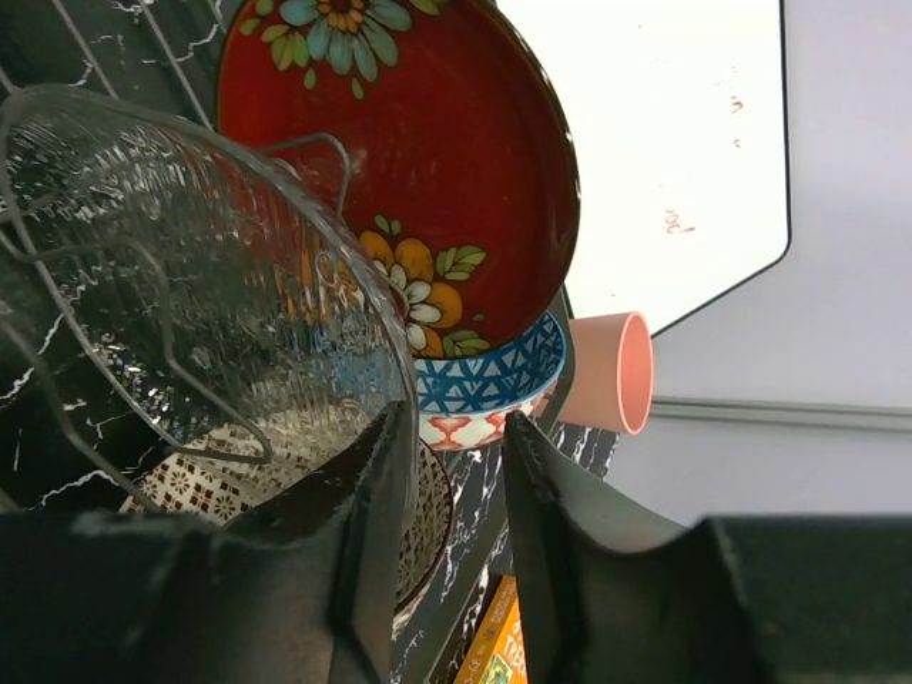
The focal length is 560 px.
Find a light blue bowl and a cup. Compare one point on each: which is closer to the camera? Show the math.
Light blue bowl: at (463, 392), depth ≈ 23.9 cm
Cup: at (609, 398), depth ≈ 36.8 cm
Comparison: 23.9 < 36.8
Answer: light blue bowl
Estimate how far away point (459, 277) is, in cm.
23.4
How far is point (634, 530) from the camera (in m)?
0.069
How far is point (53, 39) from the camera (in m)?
0.203
